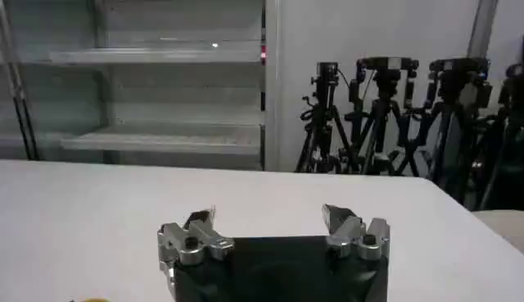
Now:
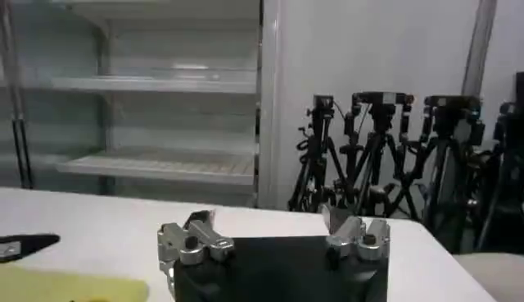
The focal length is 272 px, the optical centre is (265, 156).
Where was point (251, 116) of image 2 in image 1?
[255, 89]
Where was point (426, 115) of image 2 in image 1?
[431, 81]
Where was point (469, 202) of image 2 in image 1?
[473, 165]
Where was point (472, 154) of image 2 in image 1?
[478, 118]
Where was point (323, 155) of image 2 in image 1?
[328, 123]
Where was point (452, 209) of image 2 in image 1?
[456, 173]
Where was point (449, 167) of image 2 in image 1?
[453, 132]
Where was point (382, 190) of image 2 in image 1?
[387, 158]
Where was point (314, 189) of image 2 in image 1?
[320, 158]
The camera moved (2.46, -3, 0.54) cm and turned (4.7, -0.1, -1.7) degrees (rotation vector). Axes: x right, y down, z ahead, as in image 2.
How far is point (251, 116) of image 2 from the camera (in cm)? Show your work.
Same point in image 1: (255, 89)
Lens distortion: small
With the camera's turn undone = (255, 89) rotated by (-4.7, 0.1, 1.7) degrees = (257, 112)
Parallax in x = 257 - 251 = 6 px, too small to triangulate
Depth by eye ~ 141.6 cm
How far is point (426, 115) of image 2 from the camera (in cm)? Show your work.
Same point in image 1: (431, 81)
Lens distortion: small
With the camera's turn undone = (431, 81) rotated by (-4.7, 0.1, 1.7) degrees = (430, 109)
Parallax in y = 109 - 115 = -6 px, too small to triangulate
Depth by eye ~ 128.2 cm
